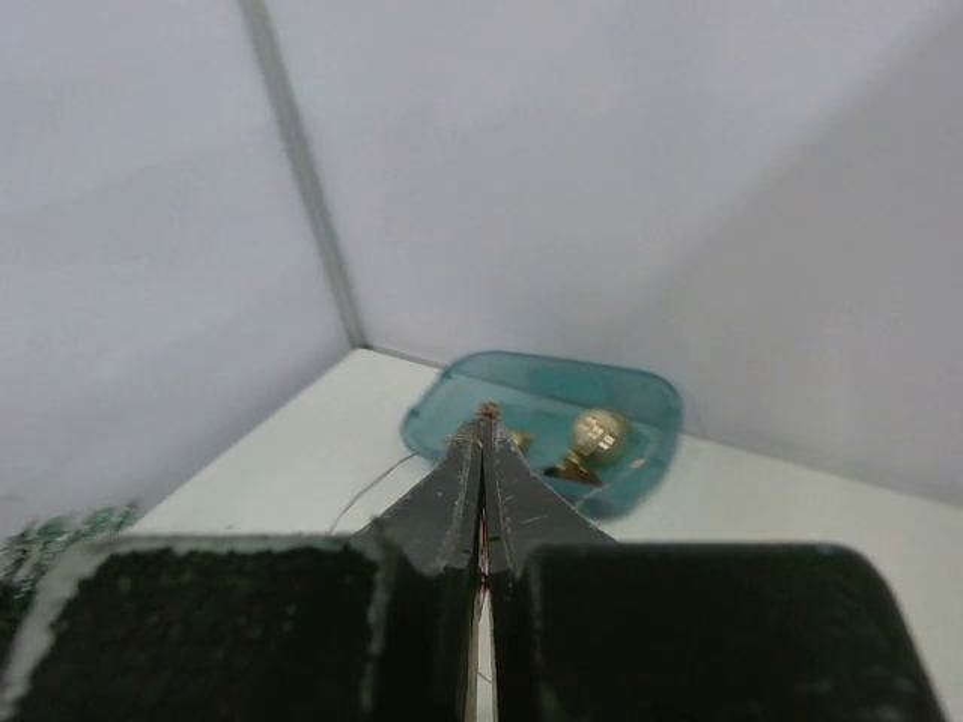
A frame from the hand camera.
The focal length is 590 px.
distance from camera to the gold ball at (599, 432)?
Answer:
Maybe 78.8 centimetres.
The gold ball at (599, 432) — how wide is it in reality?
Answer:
Roughly 7.6 centimetres.
